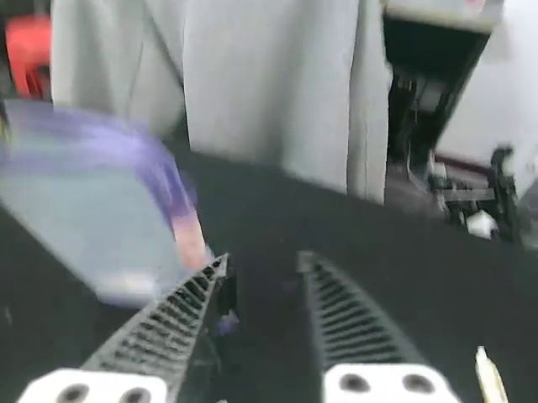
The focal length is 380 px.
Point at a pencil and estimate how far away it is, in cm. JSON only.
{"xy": [488, 373], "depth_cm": 31.9}
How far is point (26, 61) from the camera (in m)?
1.360
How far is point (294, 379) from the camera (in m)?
0.317
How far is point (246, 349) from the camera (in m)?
0.333
